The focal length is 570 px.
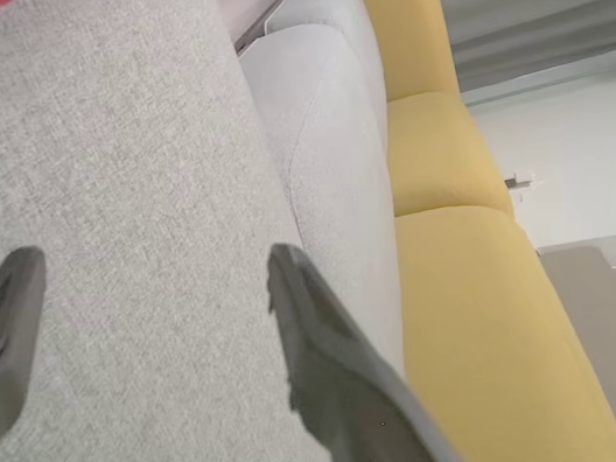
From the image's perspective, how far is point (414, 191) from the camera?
75.12 inches

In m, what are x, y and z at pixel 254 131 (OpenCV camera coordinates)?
(-0.034, -0.064, 0.370)

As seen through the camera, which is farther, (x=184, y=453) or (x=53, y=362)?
(x=184, y=453)

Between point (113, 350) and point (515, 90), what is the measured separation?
3726mm

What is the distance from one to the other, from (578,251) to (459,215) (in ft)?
1.637

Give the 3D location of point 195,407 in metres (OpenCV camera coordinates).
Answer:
(-0.040, 0.064, 0.205)

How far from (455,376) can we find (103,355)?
42.23 inches

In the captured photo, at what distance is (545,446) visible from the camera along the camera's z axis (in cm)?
98.9

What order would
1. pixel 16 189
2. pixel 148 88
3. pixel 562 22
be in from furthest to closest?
1. pixel 562 22
2. pixel 148 88
3. pixel 16 189

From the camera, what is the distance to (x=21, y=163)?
0.461ft

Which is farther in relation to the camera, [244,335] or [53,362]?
[244,335]

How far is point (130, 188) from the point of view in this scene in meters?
0.190

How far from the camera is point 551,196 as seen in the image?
2.376m

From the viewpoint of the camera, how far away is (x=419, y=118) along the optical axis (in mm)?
2547

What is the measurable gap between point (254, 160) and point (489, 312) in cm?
107.1

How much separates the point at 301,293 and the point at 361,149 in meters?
1.011

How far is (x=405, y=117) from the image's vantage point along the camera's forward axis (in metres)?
2.592

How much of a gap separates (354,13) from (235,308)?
1944mm

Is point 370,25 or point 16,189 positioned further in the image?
point 370,25

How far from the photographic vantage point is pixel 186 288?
215 millimetres

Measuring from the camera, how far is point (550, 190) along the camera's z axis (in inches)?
94.78

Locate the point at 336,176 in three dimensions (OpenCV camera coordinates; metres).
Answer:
(0.036, -0.074, 0.815)

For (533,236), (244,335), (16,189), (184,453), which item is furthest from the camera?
(533,236)
